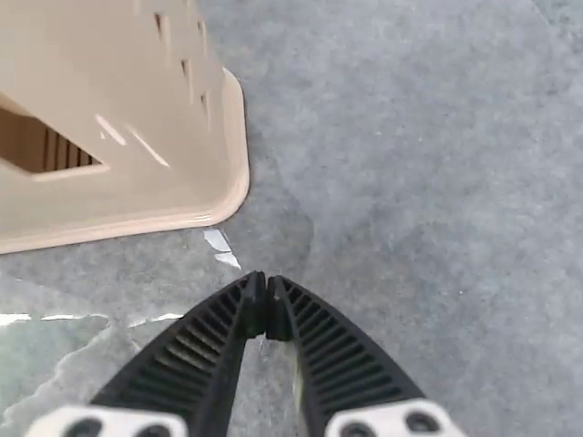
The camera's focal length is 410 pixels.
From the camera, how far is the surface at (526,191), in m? ~0.156 m
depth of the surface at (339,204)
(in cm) ~16.1 cm
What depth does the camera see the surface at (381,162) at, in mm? ~165 mm
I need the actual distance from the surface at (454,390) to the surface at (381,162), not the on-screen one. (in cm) ~8.7 cm
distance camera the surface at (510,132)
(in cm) ~16.3 cm
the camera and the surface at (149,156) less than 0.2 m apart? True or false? true
